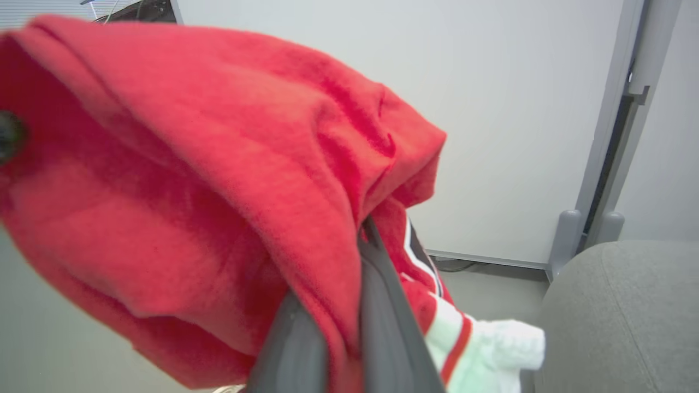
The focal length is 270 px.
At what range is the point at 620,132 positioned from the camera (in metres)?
0.487

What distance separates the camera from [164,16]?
0.823m

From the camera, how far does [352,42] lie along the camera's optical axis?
0.587 m

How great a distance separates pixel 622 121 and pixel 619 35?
15.6 centimetres

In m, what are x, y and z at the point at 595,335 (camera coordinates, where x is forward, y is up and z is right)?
(0.273, -0.151, 0.268)

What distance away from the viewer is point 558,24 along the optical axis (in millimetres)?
447

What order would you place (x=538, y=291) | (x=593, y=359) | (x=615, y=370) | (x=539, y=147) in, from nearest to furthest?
1. (x=615, y=370)
2. (x=593, y=359)
3. (x=539, y=147)
4. (x=538, y=291)

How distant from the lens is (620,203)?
542 mm

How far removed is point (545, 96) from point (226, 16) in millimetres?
757

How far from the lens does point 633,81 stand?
446mm

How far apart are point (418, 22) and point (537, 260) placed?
637 mm

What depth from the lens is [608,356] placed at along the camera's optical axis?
246 mm

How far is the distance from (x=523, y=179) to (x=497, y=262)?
24.9 centimetres

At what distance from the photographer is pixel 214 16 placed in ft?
2.223

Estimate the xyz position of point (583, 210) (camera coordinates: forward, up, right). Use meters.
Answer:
(0.578, -0.034, 0.529)

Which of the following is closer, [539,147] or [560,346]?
[560,346]

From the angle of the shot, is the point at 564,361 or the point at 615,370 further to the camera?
the point at 564,361

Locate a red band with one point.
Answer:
[458, 348]
